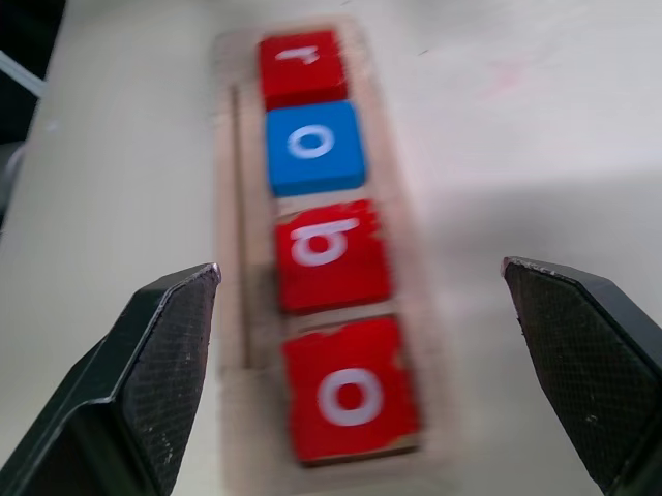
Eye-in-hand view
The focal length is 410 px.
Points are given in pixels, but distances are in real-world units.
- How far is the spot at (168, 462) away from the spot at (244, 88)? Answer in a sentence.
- Taking depth into account, the spot at (168, 462) and the spot at (244, 88) are 5.1 inches apart.
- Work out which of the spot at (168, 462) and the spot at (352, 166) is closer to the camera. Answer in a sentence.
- Of the spot at (168, 462) and the spot at (352, 166), the shallower in depth is the spot at (168, 462).
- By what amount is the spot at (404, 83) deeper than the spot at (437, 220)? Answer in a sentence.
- Seen from the camera, the spot at (404, 83) lies further off than the spot at (437, 220) by about 1.0 inches.
